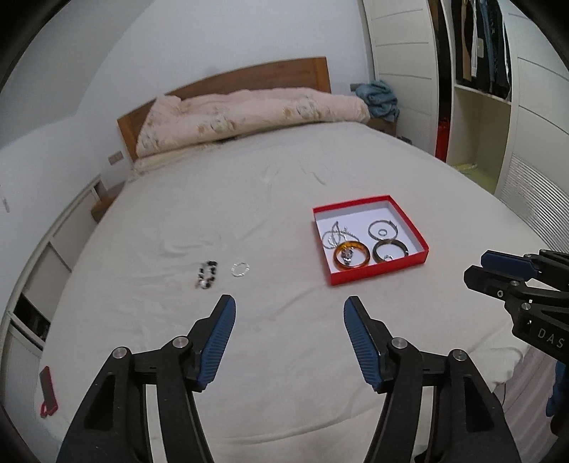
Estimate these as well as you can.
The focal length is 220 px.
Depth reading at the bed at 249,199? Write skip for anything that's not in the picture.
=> 67.5 cm
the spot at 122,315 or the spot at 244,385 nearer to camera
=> the spot at 244,385
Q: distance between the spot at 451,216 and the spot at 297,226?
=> 42.4 cm
